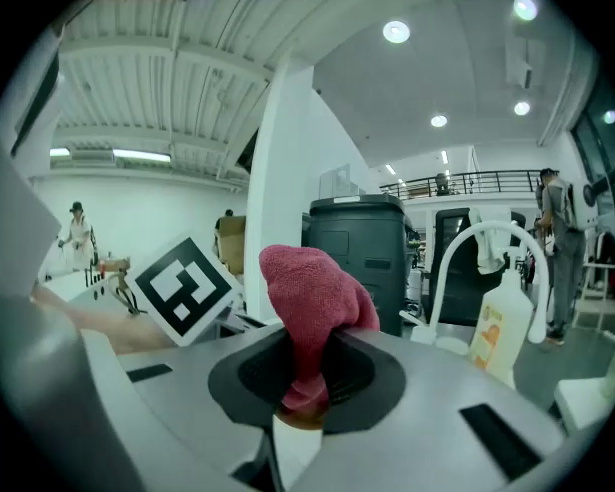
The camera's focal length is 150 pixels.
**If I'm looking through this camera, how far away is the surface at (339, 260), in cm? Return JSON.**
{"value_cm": 77.8}

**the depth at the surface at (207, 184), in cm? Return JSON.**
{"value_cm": 316.5}

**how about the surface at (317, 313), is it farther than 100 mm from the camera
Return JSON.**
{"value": false}

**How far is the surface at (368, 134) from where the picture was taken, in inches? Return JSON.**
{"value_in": 164.1}

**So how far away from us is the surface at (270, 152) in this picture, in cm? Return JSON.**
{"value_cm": 72.4}

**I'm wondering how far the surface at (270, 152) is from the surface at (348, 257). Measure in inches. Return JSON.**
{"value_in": 27.3}

